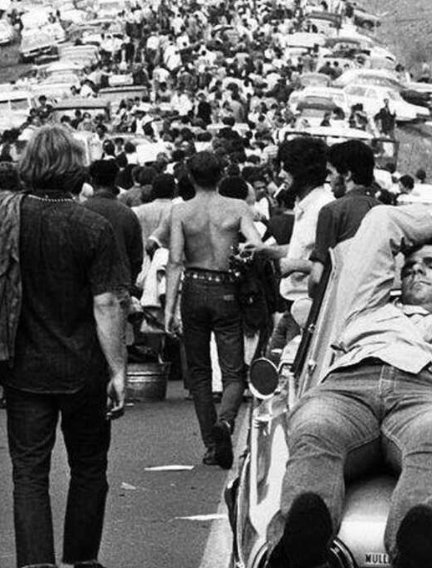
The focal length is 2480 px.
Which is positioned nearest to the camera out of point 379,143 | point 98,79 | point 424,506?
point 424,506

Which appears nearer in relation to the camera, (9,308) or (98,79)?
(9,308)

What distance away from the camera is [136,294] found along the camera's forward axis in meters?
17.4

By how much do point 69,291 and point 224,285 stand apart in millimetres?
4180

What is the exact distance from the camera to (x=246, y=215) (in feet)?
43.6

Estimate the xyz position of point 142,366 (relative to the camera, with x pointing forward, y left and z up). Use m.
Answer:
(16.63, 0.49, -0.55)

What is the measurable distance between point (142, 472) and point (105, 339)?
414cm

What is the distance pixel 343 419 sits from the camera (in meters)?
7.19

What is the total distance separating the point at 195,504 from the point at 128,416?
12.9 feet

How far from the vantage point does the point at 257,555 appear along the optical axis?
6728 millimetres

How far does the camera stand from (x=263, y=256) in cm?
1302

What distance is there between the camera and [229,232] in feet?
43.4

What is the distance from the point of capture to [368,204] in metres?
12.0

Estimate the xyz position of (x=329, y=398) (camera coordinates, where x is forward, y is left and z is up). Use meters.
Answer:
(7.35, -0.34, -0.34)

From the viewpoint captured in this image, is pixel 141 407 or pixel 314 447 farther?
pixel 141 407

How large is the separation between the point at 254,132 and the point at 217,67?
25.7 m

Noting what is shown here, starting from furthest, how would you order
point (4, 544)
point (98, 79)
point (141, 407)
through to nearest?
point (98, 79) → point (141, 407) → point (4, 544)

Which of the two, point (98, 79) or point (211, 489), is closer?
point (211, 489)

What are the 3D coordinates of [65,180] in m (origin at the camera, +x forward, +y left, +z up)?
(9.03, 0.55, 0.38)

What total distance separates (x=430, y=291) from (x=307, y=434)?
142cm

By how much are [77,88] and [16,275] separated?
55712 mm

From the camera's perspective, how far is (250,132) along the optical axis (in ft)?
133

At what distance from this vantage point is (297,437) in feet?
23.1
